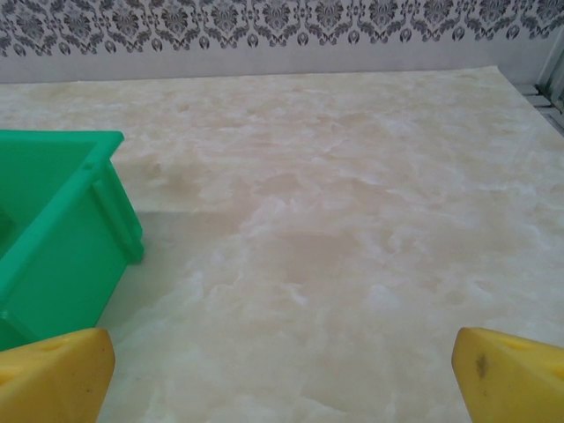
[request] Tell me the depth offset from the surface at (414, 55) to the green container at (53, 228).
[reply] roughly -267mm
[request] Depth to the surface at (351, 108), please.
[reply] roughly 366mm
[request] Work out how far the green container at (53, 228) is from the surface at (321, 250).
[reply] roughly 151mm
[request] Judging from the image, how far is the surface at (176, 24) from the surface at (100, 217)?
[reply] roughly 314mm
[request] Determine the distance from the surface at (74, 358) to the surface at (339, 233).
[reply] roughly 187mm
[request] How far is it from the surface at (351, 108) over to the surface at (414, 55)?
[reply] roughly 130mm
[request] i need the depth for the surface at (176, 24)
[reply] roughly 406mm
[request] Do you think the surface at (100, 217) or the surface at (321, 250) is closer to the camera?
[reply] the surface at (100, 217)
